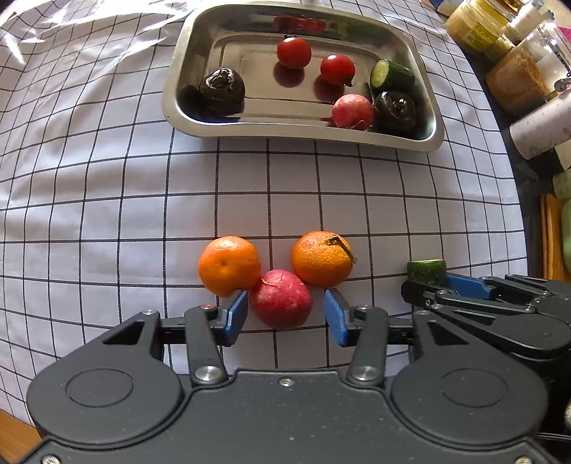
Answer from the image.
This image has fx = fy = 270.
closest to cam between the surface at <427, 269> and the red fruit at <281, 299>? The red fruit at <281, 299>.
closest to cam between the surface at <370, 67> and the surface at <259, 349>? The surface at <259, 349>.
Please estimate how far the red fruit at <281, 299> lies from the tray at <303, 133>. 11.8 cm.
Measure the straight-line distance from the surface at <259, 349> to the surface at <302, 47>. 26.9 cm.
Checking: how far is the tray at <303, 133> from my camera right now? 18.5 cm.
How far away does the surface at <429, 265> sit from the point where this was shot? 19.3 cm.
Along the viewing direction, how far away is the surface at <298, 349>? 19.3 cm.
